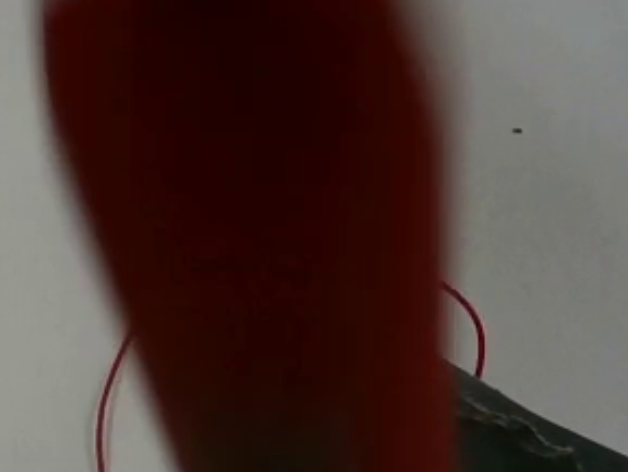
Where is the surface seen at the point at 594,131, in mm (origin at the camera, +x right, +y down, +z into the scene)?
(172, -64, 564)

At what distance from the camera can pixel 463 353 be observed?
1.478 feet

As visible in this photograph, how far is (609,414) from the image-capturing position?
17.28 inches

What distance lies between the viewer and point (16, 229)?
465 millimetres

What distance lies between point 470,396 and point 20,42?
1.695 ft

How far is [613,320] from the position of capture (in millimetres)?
474

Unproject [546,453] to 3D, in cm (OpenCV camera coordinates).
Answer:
(2.6, 2.4, 9.9)

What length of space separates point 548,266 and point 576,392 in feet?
0.255

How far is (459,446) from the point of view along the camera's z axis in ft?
0.391

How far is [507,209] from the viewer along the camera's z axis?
516mm

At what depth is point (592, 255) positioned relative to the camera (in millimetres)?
500

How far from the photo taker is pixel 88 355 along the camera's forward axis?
0.422 m

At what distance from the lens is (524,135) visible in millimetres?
555

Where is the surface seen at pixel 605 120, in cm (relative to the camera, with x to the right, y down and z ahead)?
(18.0, -7.2, 57.0)
